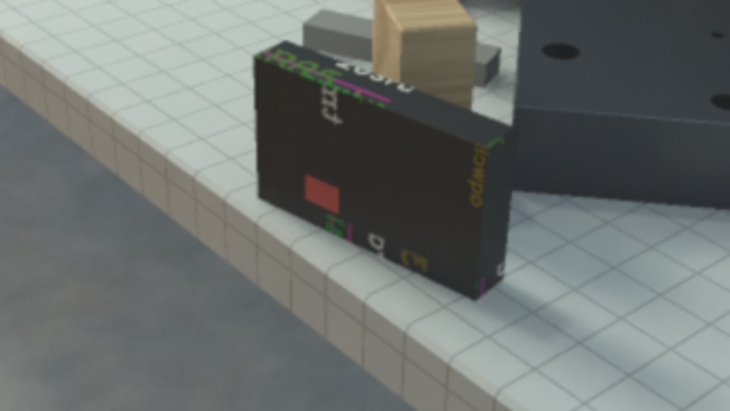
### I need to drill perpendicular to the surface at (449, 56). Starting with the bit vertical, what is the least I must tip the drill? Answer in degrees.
Approximately 90°

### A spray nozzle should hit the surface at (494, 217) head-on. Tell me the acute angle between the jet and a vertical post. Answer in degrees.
Approximately 90°

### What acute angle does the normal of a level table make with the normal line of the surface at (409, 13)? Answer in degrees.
Approximately 1°

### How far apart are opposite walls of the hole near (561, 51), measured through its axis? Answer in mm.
Approximately 15 mm

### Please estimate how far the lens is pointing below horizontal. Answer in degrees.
Approximately 32°

